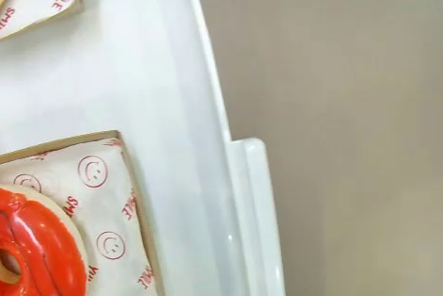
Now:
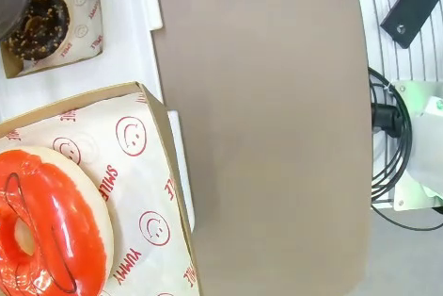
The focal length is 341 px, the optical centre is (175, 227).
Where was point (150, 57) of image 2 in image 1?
[190, 16]
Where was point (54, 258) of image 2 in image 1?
moved
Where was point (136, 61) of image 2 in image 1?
[157, 31]
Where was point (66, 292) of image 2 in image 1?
moved
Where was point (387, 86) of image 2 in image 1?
out of view
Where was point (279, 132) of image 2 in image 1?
[429, 178]
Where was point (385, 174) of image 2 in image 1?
out of view
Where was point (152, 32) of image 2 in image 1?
out of view
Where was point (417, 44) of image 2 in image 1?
out of view
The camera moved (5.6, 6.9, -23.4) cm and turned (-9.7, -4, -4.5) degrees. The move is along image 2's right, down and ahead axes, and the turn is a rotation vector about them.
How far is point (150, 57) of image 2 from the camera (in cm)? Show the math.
Same point in image 1: (190, 16)
Lens distortion: too large to triangulate
Estimated depth ~ 36.3 cm
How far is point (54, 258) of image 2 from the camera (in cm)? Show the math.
Same point in image 1: it moved, so can't triangulate
Estimated depth ~ 14.6 cm
